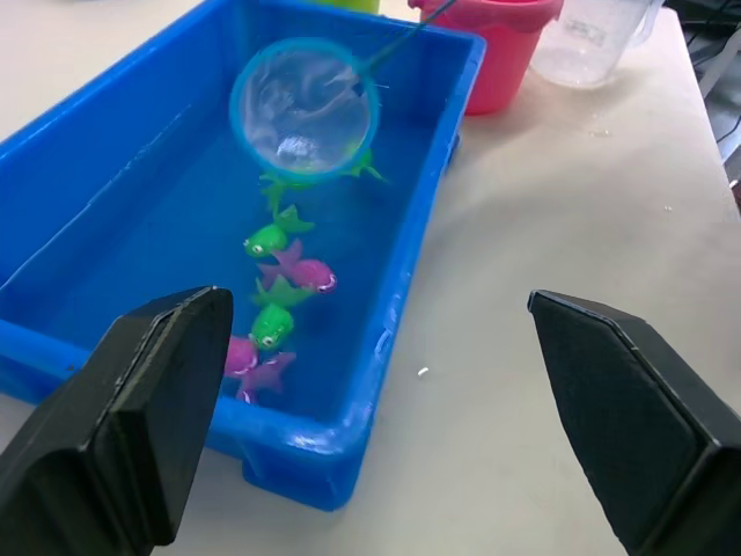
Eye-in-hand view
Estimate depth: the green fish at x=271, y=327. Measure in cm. About 19.8 centimetres
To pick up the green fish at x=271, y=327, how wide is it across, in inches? About 0.6 inches
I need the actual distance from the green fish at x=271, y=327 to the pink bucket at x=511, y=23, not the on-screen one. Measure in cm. About 27.3 centimetres
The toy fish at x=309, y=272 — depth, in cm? About 21.9 centimetres
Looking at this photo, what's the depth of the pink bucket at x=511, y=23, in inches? About 12.5 inches
